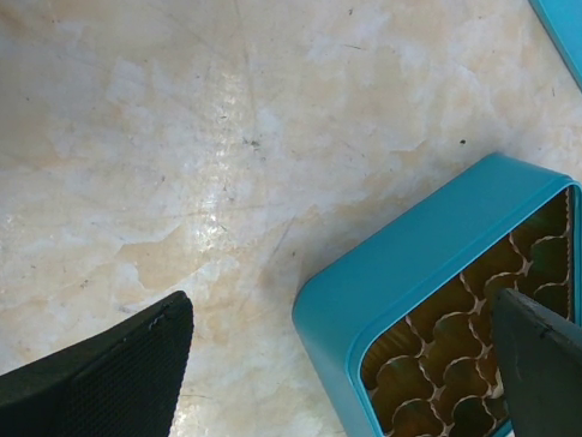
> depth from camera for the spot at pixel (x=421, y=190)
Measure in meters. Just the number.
0.311
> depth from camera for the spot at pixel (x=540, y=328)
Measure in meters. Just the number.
0.107
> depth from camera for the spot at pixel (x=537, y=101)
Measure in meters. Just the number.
0.338
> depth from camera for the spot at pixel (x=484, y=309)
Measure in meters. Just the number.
0.304
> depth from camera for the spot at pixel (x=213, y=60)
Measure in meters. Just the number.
0.223
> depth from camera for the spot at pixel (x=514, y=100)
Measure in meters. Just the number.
0.326
